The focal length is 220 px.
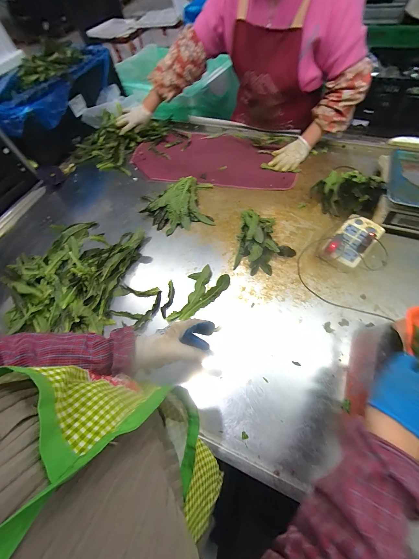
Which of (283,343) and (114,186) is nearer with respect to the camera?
(283,343)

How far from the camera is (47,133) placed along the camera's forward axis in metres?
0.883

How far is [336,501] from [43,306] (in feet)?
2.344

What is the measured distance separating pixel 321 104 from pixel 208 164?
454mm

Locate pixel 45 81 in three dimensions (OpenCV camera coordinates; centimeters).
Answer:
(-59.3, -71.8, 80.2)

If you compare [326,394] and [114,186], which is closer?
[326,394]

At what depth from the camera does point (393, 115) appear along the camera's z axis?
47.02 inches

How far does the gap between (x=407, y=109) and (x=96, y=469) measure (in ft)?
6.102

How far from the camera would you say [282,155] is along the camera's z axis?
2.782 ft

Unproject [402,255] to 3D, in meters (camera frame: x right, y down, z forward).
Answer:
(0.560, -0.070, 0.635)

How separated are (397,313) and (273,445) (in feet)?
1.436

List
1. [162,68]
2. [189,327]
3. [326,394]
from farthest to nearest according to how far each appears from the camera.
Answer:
[162,68] > [326,394] > [189,327]

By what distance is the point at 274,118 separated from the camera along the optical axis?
2.863 feet

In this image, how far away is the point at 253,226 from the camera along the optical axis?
0.629 m

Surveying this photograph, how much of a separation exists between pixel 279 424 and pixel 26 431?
0.441 m

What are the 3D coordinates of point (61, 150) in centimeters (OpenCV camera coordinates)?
(-60.8, -53.3, 91.8)

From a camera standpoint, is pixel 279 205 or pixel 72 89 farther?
pixel 72 89

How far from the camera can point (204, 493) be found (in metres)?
0.369

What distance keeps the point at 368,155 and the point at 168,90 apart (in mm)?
819

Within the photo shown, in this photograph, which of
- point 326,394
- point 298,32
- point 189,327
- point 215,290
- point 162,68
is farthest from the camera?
point 162,68

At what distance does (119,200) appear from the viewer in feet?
2.753

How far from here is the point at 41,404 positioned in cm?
19.9

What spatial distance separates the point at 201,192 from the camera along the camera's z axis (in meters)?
0.800
